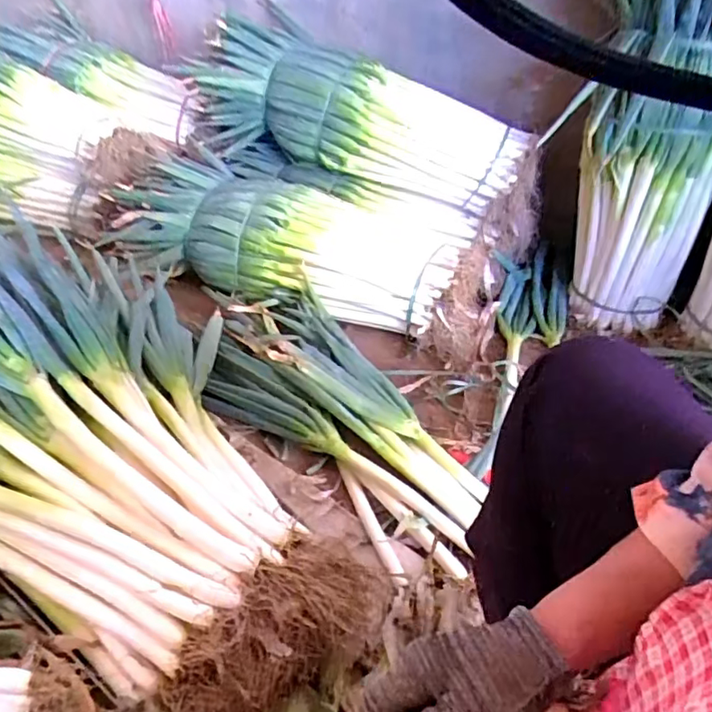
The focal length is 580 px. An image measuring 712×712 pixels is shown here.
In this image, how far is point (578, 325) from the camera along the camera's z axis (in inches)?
49.44

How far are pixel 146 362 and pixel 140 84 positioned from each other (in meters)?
1.083

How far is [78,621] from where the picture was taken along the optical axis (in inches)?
24.01

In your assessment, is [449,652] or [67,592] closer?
[449,652]

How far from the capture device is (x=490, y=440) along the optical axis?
987 mm

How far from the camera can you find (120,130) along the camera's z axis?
140.7 centimetres

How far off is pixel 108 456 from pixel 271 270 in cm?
64.2

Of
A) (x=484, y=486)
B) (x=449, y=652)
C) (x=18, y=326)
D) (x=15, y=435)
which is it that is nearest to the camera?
(x=449, y=652)

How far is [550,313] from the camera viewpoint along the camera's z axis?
1259 millimetres

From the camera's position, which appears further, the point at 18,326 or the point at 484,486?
the point at 484,486

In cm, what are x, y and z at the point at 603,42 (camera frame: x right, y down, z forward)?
(46.1, -58.3, 106.9)

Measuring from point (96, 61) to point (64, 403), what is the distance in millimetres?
1324

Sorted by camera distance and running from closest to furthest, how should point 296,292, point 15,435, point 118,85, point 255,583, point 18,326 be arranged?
point 255,583 < point 15,435 < point 18,326 < point 296,292 < point 118,85

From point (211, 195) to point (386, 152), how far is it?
0.411m

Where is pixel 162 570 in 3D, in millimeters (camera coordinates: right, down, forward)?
(-197, 219, 586)

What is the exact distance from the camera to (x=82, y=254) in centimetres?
102.7

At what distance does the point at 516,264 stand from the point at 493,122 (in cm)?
32.3

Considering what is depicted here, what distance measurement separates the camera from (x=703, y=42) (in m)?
0.885

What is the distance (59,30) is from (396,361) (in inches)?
57.79

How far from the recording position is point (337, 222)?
1251mm

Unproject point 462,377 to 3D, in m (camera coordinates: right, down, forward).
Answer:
(0.202, 0.040, 1.093)

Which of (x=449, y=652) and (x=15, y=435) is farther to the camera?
(x=15, y=435)

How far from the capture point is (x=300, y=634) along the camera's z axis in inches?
22.84
